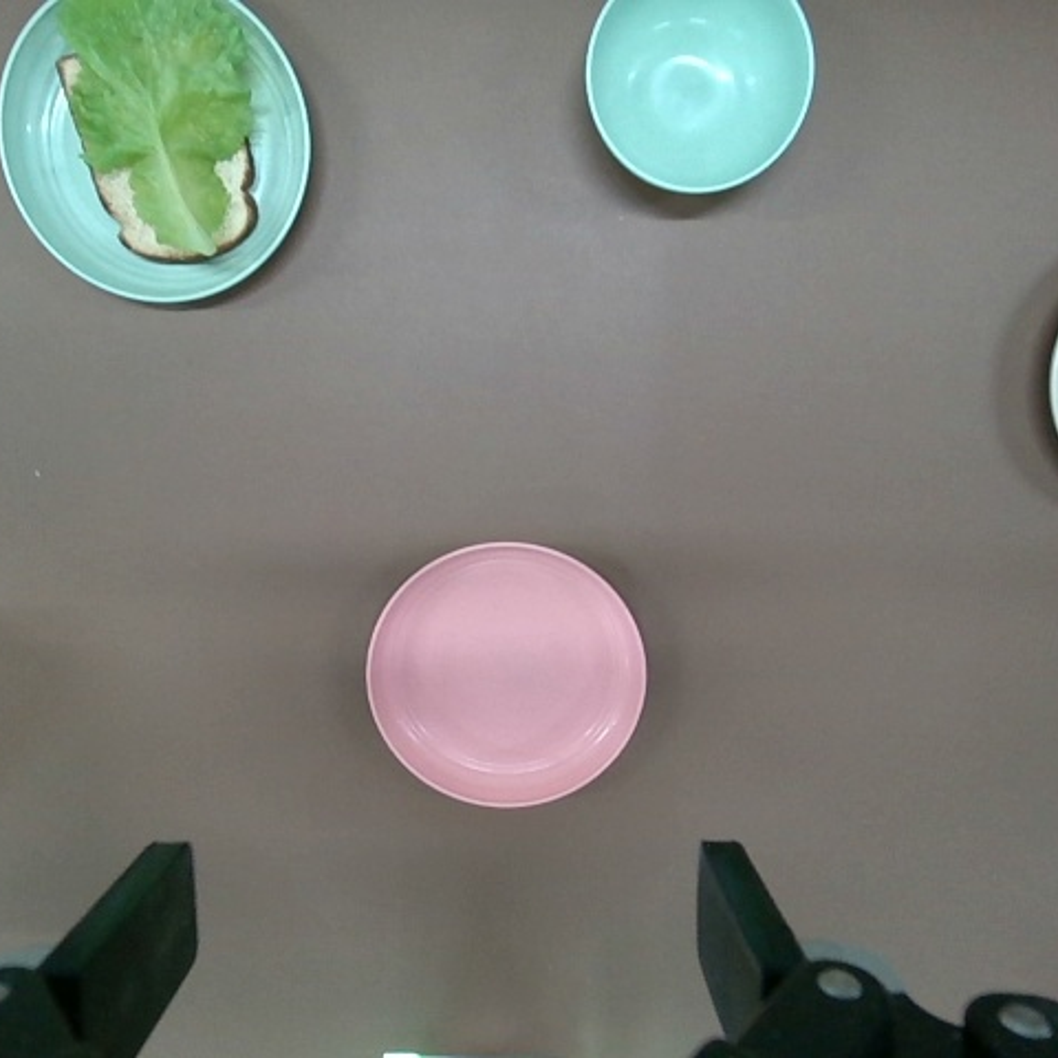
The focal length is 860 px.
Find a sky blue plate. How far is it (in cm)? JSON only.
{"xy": [699, 87], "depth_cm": 53.5}
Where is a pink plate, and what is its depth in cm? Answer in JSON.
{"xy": [508, 671], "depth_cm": 62.5}
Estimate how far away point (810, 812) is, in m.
0.65
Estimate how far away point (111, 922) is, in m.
0.12
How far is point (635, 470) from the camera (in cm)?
59.8
